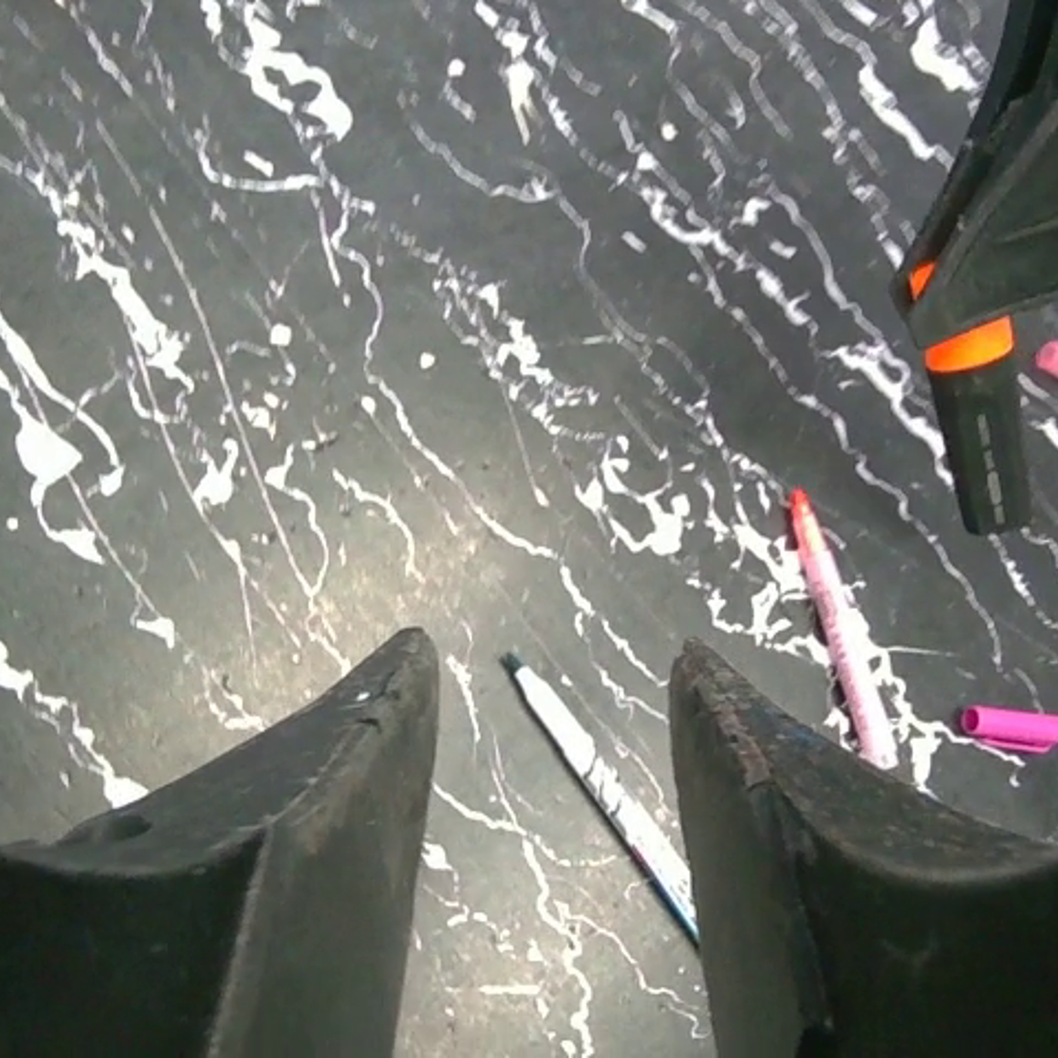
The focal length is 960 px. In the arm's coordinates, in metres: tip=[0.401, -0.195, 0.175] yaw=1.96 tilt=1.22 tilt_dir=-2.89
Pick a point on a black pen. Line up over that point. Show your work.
Black pen: pixel (986, 452)
Where the gripper would land: (378, 748)
Error right in the image ≈ 0.187 m
Error up in the image ≈ 0.097 m
Image right, in the arm's axes = (cos(yaw), sin(yaw)) = (cos(1.96), sin(1.96)) = (-0.379, 0.925)
Image up, in the arm's axes = (-sin(yaw), cos(yaw)) = (-0.925, -0.379)
Move = error right × image right + error up × image up = 0.187 × (-0.379, 0.925) + 0.097 × (-0.925, -0.379) = (-0.161, 0.136) m
Target = tip + move = (0.401, -0.195) + (-0.161, 0.136) = (0.240, -0.059) m
Distance to move = √((-0.161)² + 0.136²) = 0.211 m
Lined up already (within 0.02 m)? 0.211 ≥ 0.02, so no
